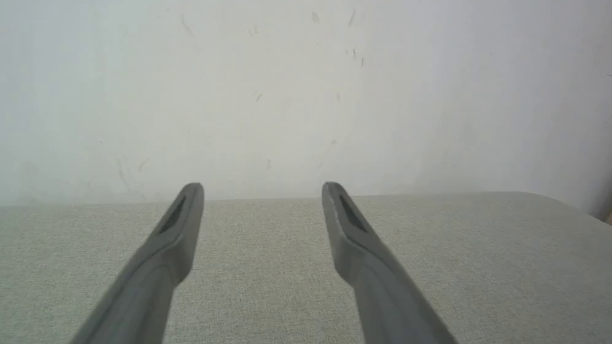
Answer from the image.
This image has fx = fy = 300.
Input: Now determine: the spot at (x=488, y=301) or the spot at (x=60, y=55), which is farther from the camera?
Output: Probably the spot at (x=60, y=55).
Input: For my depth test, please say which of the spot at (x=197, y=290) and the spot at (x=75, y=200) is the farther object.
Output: The more distant is the spot at (x=75, y=200).
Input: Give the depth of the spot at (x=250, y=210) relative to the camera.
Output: The camera is 40.9 cm from the spot at (x=250, y=210).
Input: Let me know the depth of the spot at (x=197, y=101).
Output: 51.1 cm from the camera.
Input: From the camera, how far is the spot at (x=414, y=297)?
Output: Maybe 6.7 cm.
